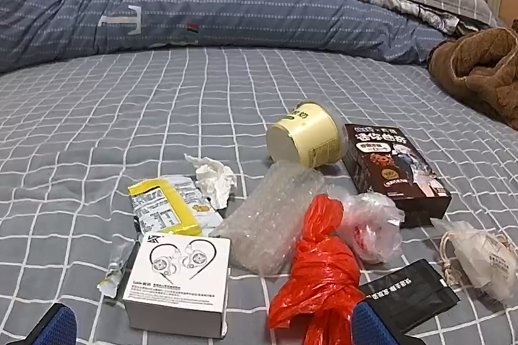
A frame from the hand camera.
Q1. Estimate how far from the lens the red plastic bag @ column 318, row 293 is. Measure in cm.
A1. About 22.6cm

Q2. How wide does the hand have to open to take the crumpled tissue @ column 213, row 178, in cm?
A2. About 4.0cm

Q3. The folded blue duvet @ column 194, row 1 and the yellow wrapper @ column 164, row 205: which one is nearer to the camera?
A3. The yellow wrapper

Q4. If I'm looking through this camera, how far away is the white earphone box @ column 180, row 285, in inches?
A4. About 9.3in

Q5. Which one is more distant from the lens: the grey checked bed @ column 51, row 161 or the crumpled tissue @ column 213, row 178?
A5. The grey checked bed

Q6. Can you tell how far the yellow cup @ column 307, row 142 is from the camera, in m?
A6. About 0.361m

